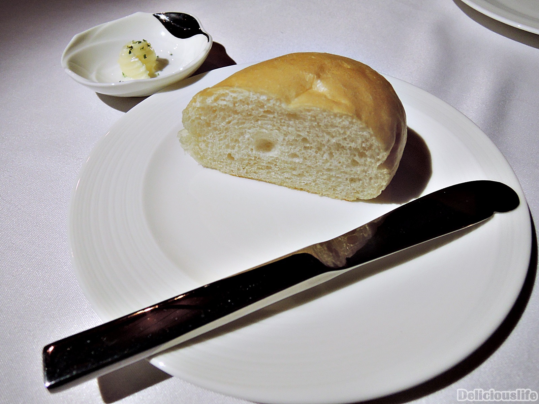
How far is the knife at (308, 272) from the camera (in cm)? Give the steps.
Opposite edges: (44, 371), (512, 188)
Real span across the view ~ 17.1 cm
Span in the image = sqrt((512 - 44)**2 + (371 - 188)**2) = 503 px
Focal length ~ 370 px
Depth = focal length * real span / span in the image = 370 * 17.1 / 503 = 12.6 cm
